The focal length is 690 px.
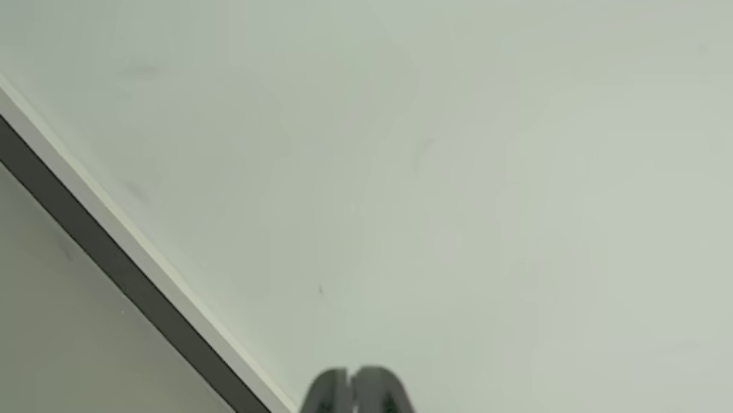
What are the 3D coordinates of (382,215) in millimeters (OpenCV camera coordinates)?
(17, 10, 693)

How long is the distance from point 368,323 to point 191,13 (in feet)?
1.149

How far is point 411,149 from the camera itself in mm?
663

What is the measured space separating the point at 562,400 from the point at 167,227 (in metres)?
0.472

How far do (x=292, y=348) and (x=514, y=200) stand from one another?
0.296 metres

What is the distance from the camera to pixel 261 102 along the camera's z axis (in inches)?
26.07

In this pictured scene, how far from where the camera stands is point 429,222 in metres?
0.691

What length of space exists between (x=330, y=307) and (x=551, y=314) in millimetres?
232

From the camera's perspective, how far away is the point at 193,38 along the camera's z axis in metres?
0.646

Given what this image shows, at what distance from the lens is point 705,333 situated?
703 mm

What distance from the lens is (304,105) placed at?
659 mm

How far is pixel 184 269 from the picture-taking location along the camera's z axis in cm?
74.7

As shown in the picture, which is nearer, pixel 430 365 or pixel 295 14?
pixel 295 14

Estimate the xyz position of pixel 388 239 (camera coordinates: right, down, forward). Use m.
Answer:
(0.023, 0.034, 0.702)

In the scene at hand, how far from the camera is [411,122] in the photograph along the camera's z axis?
0.652 meters

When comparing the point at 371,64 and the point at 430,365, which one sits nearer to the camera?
the point at 371,64

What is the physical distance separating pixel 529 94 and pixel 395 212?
16.3cm

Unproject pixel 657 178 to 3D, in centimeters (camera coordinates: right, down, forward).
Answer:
(26.3, -2.3, 64.6)

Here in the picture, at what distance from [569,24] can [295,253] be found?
33.0 centimetres

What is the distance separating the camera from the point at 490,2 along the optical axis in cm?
60.6
